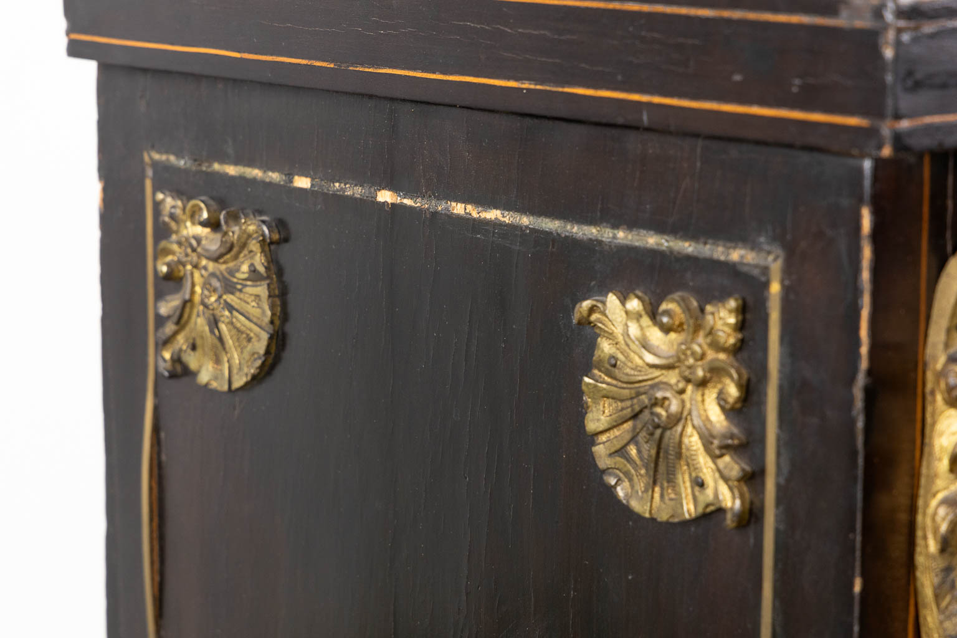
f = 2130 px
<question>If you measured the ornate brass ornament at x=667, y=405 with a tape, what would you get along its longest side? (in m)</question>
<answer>0.052</answer>
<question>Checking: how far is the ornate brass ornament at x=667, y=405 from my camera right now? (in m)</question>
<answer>0.488</answer>
